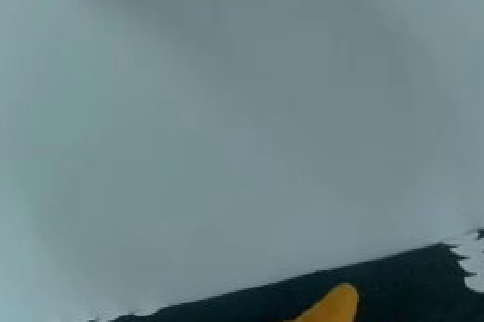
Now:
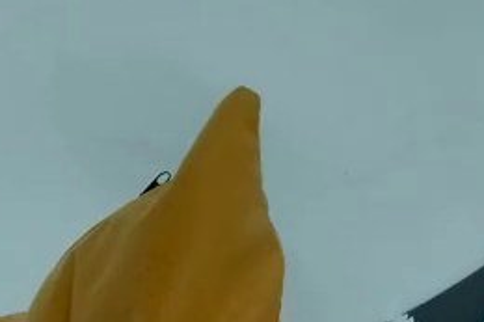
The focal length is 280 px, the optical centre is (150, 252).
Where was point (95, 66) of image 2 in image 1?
out of view
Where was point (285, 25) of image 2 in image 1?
out of view
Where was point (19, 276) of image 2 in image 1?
[9, 80]
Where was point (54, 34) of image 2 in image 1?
out of view
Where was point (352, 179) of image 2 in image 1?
out of view
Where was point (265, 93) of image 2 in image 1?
out of view
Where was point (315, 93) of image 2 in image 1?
out of view
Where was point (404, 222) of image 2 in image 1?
out of view
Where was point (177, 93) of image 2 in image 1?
out of view
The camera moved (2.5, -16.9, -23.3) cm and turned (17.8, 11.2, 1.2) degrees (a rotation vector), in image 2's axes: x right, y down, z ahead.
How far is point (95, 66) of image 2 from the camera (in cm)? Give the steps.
Same point in image 1: out of view, so can't triangulate
Depth by eye ≈ 46.4 cm
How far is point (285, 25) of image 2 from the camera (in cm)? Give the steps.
Same point in image 1: out of view, so can't triangulate
Depth by eye ≈ 40.4 cm
